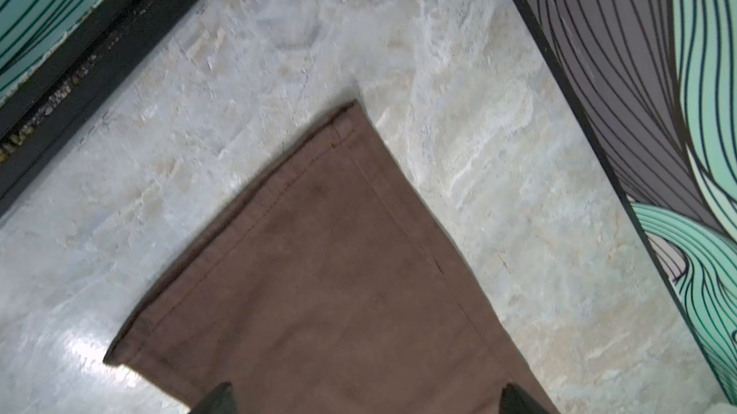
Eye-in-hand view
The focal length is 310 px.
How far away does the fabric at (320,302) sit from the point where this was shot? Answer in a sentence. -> The scene depth at the fabric at (320,302) is 23.8 cm.
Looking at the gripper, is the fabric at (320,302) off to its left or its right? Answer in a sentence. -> Compared with the jaws, the fabric at (320,302) is off to the left.
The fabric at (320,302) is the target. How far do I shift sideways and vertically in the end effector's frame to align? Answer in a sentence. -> To line the gripper up with the fabric at (320,302) in its own frame, it should move 3.4 cm left and 7.2 cm down.
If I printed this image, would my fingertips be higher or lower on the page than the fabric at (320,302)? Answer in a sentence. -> In the image, the fingertips appear lower than the fabric at (320,302).
